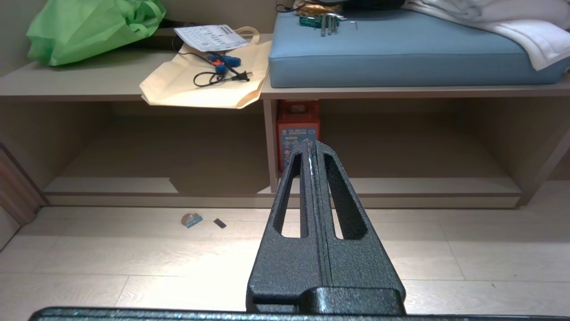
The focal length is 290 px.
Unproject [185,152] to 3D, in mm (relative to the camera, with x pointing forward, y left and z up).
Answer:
(1102, 384, 41)

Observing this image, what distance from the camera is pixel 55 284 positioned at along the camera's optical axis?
0.79m

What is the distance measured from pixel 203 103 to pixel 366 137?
0.69 m

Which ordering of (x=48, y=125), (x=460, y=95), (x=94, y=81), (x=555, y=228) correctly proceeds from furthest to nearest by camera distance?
(x=48, y=125) > (x=555, y=228) > (x=94, y=81) > (x=460, y=95)

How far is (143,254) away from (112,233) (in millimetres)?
147

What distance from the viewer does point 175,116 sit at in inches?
50.91

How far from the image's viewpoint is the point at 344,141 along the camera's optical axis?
44.64 inches

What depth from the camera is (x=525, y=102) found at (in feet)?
2.94

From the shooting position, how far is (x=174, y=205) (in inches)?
38.42

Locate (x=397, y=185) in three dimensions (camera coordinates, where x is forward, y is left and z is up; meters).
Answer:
(0.950, -0.363, -0.073)

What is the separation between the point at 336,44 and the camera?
70.1 centimetres

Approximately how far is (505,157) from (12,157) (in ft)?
5.17

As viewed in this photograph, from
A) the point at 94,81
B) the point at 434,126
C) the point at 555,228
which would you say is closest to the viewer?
the point at 94,81

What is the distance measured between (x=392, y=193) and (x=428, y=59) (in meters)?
0.42

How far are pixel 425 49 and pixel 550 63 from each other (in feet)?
0.92

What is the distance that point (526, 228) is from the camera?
898mm

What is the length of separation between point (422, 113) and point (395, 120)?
0.14 m

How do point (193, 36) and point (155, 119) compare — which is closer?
point (193, 36)

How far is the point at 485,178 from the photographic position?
96.3 cm

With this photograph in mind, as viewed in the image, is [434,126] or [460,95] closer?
[460,95]

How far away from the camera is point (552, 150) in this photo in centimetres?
80.5

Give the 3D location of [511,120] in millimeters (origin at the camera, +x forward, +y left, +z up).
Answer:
(948, -738, 138)

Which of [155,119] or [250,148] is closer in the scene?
[250,148]
